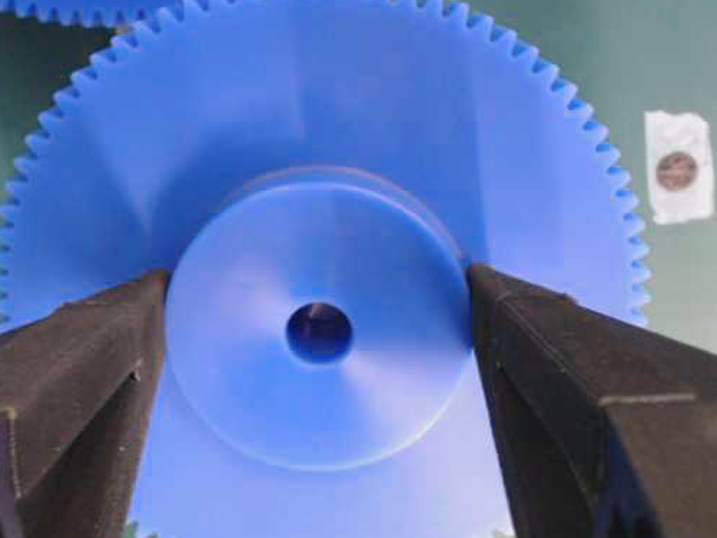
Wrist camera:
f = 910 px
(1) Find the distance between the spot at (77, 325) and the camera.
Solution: Somewhere near 13.0 cm.
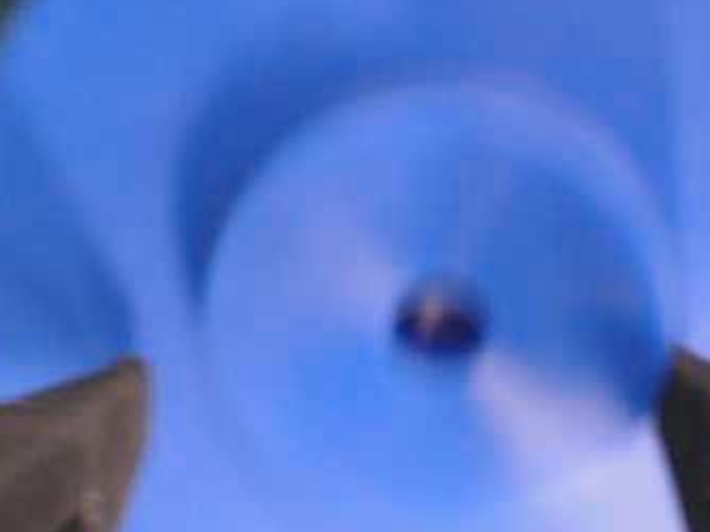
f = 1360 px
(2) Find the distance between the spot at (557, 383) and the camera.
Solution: Somewhere near 15.5 cm.
